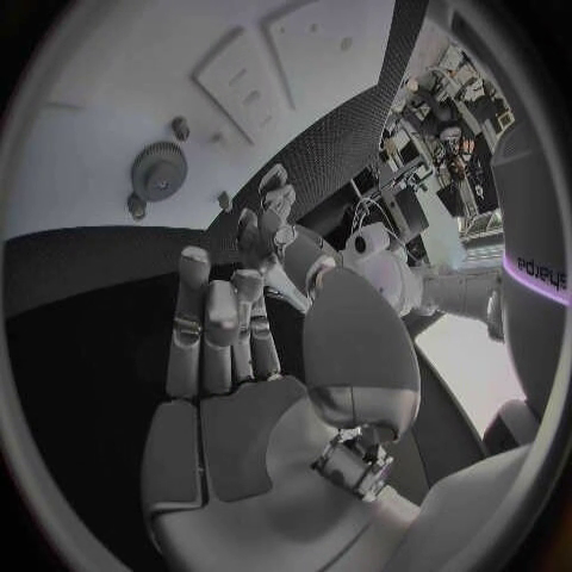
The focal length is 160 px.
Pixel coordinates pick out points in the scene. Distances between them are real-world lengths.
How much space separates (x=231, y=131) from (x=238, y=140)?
0.059 ft

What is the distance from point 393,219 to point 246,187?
1.153 meters

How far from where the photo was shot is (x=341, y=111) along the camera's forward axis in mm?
198

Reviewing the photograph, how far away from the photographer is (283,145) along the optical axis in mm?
218

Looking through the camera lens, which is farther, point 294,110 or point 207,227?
point 207,227

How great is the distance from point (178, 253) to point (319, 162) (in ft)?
1.170

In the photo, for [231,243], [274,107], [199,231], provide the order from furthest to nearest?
[231,243] > [199,231] > [274,107]

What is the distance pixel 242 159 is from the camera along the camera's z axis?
7.72 inches

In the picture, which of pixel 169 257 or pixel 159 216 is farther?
pixel 169 257

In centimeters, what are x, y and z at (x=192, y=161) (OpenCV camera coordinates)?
(-10.2, -11.4, 14.8)

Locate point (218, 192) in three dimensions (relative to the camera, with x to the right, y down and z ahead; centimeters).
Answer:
(-9.9, -11.8, 22.8)

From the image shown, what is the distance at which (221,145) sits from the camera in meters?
0.155

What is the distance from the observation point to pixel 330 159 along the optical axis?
33.6cm

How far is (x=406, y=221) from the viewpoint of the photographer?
3.055 feet

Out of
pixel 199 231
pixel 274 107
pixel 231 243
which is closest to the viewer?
pixel 274 107

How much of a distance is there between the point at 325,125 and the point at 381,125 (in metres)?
0.210

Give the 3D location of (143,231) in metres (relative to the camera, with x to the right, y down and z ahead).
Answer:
(-0.201, -0.063, 0.180)

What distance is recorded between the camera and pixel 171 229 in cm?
22.3

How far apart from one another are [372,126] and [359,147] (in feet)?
0.223

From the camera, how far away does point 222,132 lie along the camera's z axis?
14.0cm

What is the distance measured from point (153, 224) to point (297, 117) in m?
0.235

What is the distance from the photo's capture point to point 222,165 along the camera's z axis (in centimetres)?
18.3
